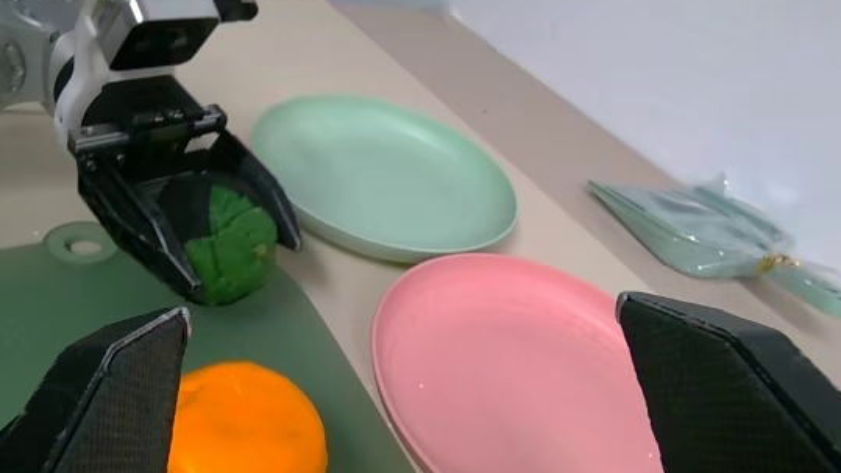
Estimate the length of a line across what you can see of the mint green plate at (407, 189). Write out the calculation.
Actual size ≈ 20.4 cm
Edge pixels: (252, 135), (511, 226)
Size in the image = √((511 − 252)² + (226 − 135)²) = 275 px
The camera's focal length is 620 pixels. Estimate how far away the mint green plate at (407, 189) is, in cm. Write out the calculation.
Distance from the camera = focal length × actual size ÷ size in the image = 620 × 20.4 ÷ 275 = 46.0 cm
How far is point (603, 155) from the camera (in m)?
0.62
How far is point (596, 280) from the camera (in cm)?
44.7
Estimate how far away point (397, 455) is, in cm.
28.6
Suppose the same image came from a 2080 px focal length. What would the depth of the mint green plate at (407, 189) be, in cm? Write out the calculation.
Distance from the camera = focal length × actual size ÷ size in the image = 2080 × 20.4 ÷ 275 = 154.3 cm
